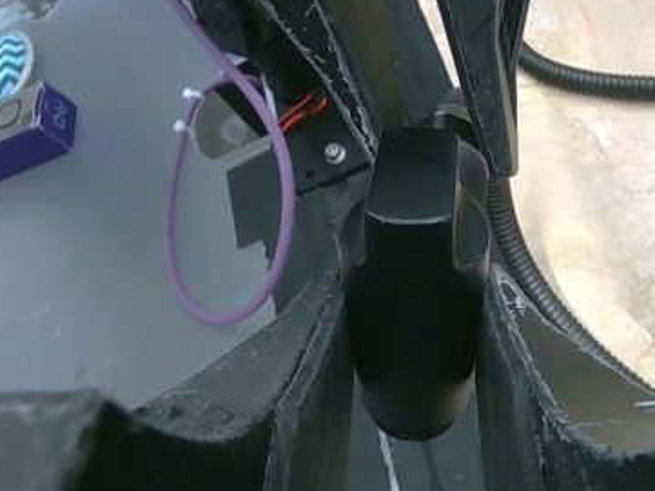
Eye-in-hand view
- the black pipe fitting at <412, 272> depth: 10.9cm
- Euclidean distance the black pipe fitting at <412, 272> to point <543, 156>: 32.2cm
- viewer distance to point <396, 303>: 11.4cm
